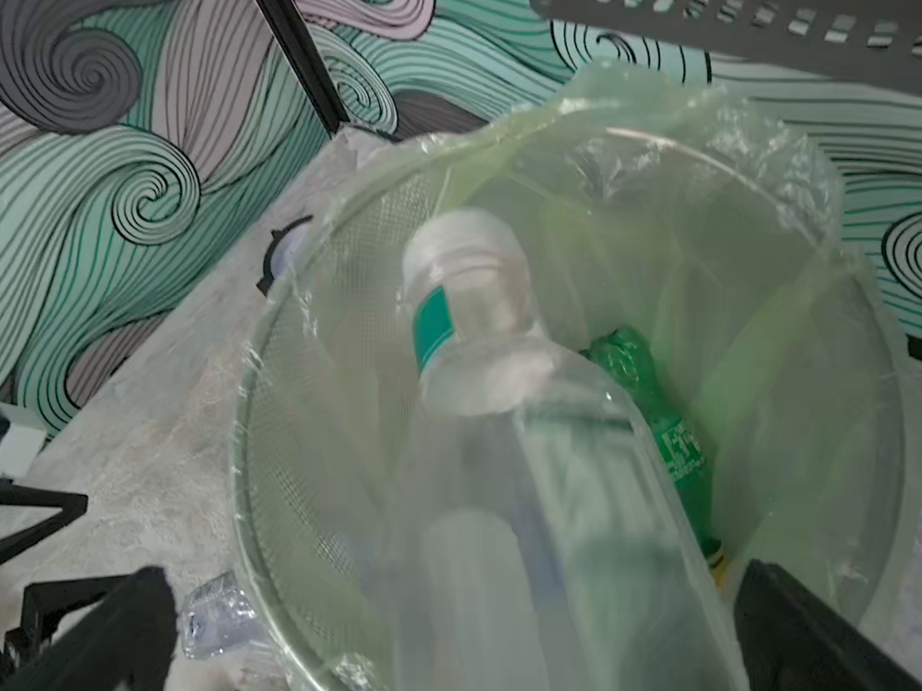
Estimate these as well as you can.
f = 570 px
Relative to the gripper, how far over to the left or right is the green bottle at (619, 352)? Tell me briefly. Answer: Around 110 mm to the right.
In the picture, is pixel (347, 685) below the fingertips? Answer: Yes.
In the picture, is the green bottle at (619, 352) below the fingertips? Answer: No.
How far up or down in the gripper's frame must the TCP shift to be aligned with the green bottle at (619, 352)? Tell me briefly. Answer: Move the gripper 119 mm down.
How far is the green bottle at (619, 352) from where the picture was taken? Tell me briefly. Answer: Somewhere near 363 mm.
